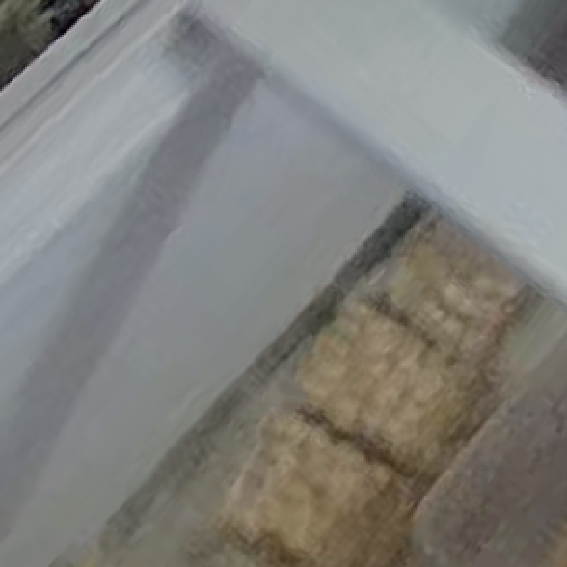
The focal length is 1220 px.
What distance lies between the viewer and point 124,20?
1.09 meters

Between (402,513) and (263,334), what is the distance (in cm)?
22.5

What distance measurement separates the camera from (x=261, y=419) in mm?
1245

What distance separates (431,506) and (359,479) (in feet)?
0.25

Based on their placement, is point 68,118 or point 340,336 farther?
point 340,336

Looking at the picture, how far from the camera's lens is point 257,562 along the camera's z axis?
4.103 feet

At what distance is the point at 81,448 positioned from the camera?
1231 mm

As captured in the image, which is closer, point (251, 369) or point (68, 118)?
point (68, 118)

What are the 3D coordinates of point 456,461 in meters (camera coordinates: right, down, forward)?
(0.172, 0.177, 1.227)

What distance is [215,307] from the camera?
4.068 ft

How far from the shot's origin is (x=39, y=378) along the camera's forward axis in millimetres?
1223

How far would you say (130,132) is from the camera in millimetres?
1173

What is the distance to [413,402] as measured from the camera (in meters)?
1.24

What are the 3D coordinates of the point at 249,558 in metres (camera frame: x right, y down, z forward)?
(-0.033, 0.273, 1.249)

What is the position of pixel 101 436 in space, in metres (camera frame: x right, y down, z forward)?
(-0.181, 0.151, 1.241)

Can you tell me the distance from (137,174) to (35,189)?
9.9 cm

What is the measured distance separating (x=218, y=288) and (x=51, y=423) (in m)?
0.21

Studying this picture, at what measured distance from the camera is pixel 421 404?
1.24m

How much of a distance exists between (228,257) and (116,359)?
0.15 metres

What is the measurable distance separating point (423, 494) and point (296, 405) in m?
0.15
